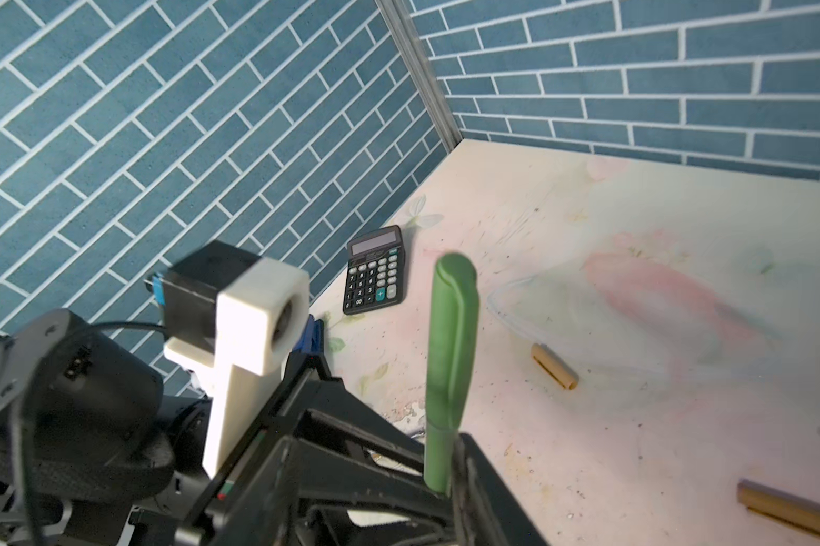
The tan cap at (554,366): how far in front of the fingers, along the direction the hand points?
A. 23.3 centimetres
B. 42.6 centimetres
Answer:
A. 23.3 centimetres
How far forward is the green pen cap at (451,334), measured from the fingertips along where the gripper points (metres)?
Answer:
0.012 metres
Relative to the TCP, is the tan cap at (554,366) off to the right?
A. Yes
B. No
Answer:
A. Yes
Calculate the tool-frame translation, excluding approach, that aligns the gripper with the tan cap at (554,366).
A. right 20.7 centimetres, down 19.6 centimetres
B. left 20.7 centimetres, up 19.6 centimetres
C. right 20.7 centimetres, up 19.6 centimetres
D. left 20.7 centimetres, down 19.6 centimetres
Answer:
A. right 20.7 centimetres, down 19.6 centimetres
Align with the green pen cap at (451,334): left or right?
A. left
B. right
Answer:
B. right
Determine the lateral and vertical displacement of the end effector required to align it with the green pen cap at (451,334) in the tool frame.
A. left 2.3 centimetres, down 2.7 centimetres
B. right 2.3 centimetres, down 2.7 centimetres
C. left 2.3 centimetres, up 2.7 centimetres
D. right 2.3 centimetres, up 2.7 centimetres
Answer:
D. right 2.3 centimetres, up 2.7 centimetres
